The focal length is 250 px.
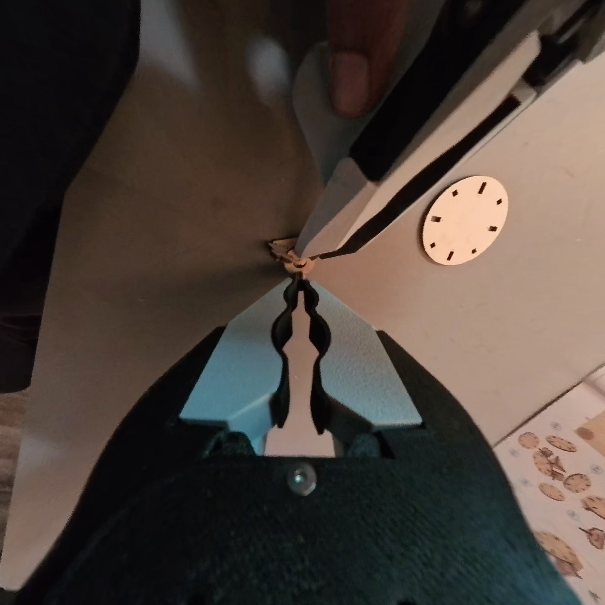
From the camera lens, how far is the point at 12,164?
0.103 m

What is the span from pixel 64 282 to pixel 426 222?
211mm

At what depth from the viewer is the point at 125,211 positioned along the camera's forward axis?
129 millimetres

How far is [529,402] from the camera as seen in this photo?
0.875ft

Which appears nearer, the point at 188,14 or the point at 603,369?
the point at 188,14

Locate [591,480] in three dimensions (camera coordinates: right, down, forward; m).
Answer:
(0.276, 0.170, 0.243)

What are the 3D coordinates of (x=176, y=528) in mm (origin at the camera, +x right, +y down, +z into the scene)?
(-22, 39, 43)

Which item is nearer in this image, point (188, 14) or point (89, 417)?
point (188, 14)

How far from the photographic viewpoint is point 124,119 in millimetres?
112

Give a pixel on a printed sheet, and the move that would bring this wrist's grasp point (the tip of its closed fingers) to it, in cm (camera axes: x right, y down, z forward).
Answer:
(556, 475), offset (26.0, 19.1, 10.7)

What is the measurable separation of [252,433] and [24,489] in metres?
0.306

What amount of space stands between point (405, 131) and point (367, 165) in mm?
14

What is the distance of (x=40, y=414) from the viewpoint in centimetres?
18.5

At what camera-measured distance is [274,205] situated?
0.138 meters

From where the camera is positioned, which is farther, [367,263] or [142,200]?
[367,263]

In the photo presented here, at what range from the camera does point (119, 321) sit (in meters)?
0.158

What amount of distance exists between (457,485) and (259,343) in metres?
0.063

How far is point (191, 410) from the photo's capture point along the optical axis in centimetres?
6.6
